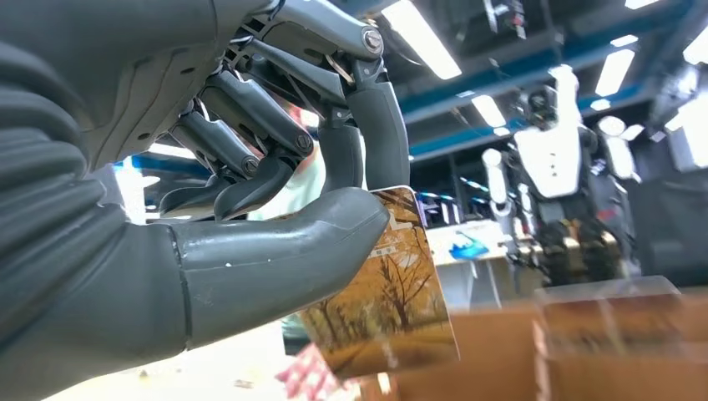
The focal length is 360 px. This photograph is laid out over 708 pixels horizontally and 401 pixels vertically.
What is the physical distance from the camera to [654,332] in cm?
16.9

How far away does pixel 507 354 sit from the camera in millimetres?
225

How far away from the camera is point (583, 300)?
0.570ft

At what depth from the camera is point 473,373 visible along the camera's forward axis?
23.5 cm

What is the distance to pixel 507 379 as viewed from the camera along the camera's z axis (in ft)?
0.741

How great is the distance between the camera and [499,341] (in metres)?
0.227

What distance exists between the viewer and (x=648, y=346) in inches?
6.78

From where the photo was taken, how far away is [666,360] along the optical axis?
0.551 feet

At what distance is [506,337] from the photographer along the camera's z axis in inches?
8.85
